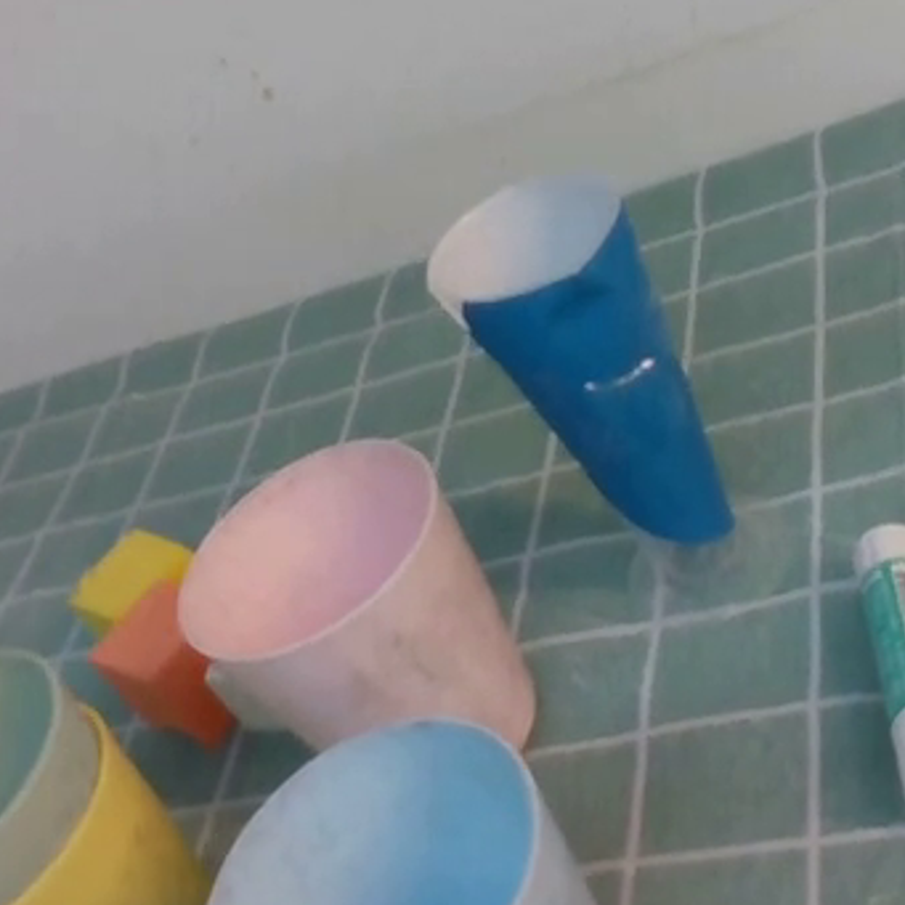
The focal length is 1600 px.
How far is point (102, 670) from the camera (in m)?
0.526
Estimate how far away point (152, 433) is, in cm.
71.6
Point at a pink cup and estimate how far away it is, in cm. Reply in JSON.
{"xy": [378, 640], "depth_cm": 39.9}
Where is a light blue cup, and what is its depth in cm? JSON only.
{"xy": [402, 885], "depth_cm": 37.2}
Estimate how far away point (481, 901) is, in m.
0.369
